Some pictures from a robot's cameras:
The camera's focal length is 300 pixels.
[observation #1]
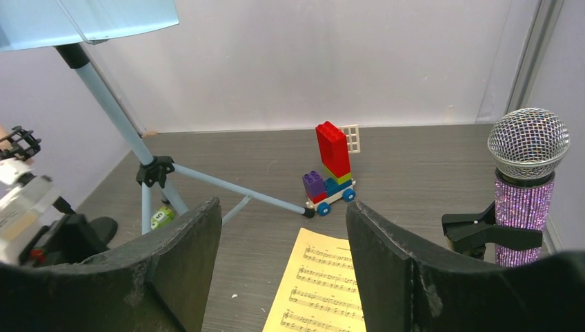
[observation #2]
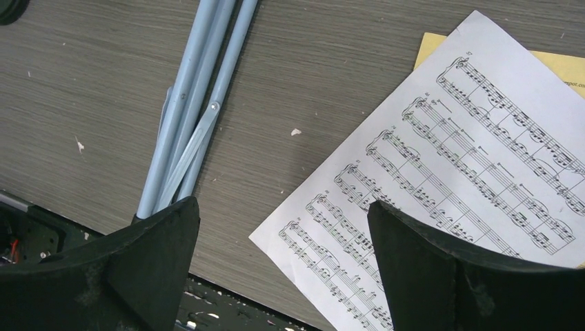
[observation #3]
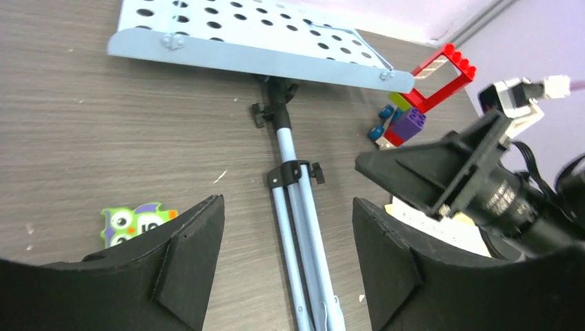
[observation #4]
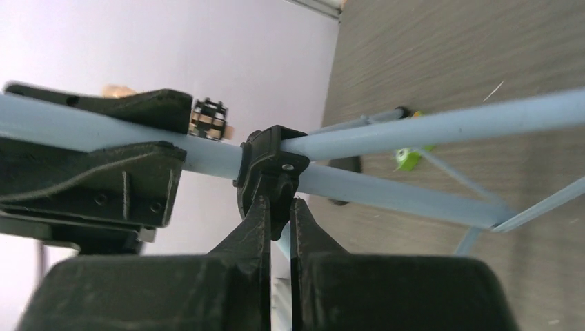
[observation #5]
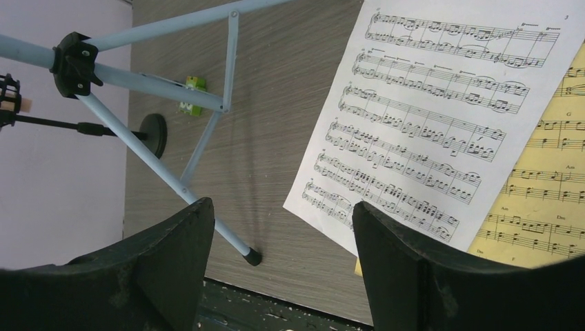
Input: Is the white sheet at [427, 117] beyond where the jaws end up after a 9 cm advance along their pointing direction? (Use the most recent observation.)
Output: Yes
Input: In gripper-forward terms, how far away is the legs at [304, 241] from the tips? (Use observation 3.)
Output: Approximately 8 cm
